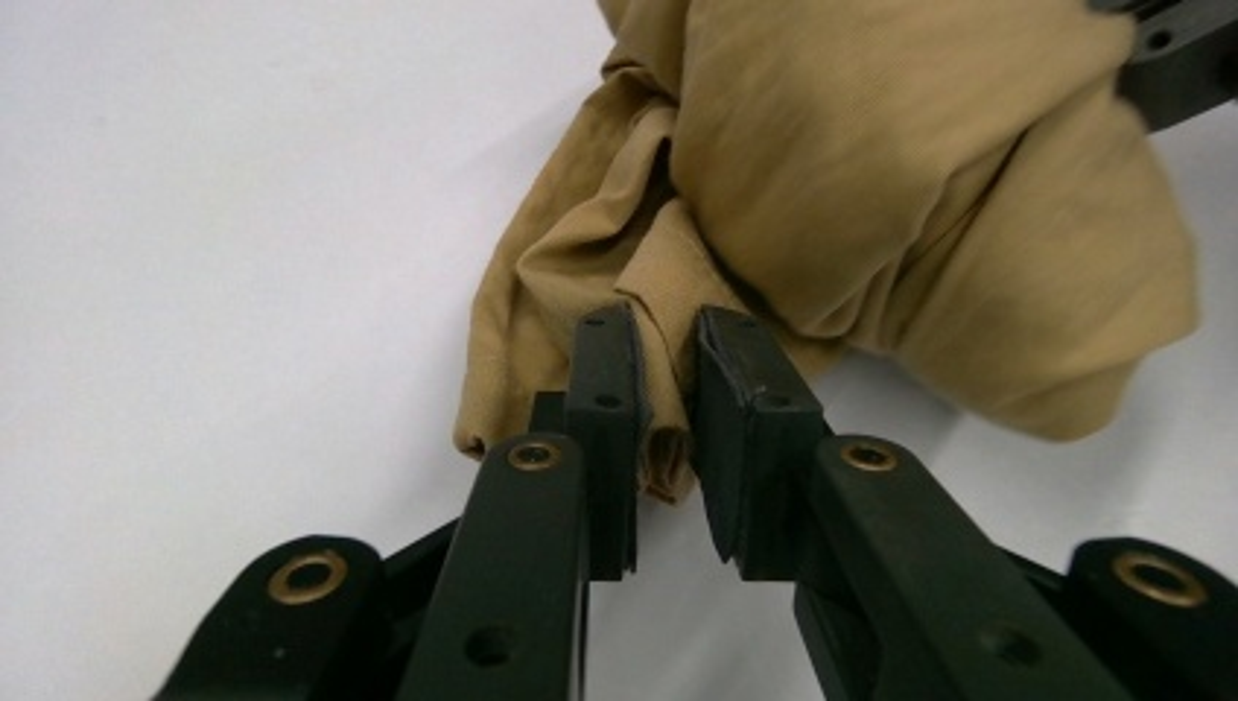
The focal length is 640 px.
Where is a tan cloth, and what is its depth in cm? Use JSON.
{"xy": [862, 167], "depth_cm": 8.0}
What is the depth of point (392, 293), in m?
0.156
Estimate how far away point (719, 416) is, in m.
0.085
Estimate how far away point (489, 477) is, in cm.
6.7
